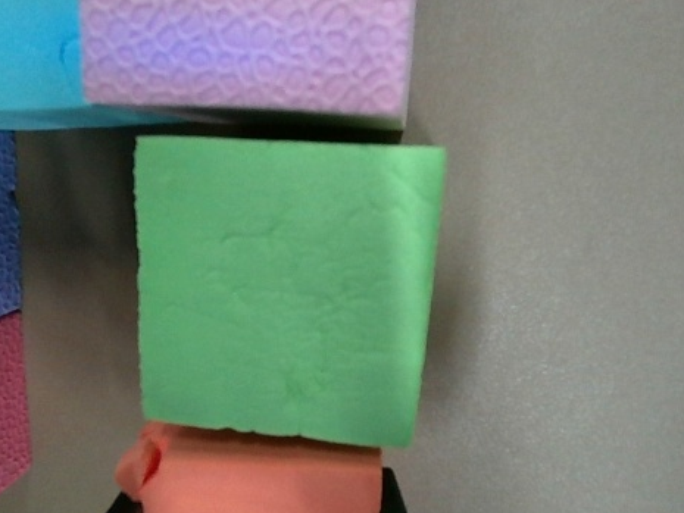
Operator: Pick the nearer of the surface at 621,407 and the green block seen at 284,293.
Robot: The green block seen at 284,293 is the nearer one.
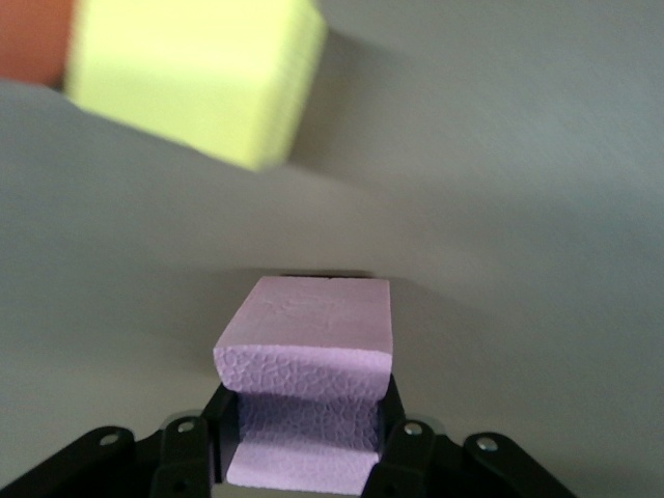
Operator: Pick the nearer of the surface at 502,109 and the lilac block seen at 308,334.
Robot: The lilac block seen at 308,334 is the nearer one.
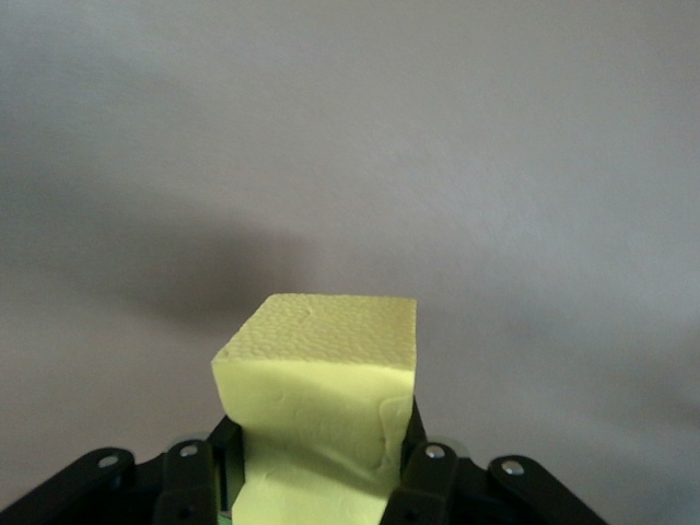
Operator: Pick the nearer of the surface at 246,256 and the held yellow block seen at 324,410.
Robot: The held yellow block seen at 324,410 is the nearer one.
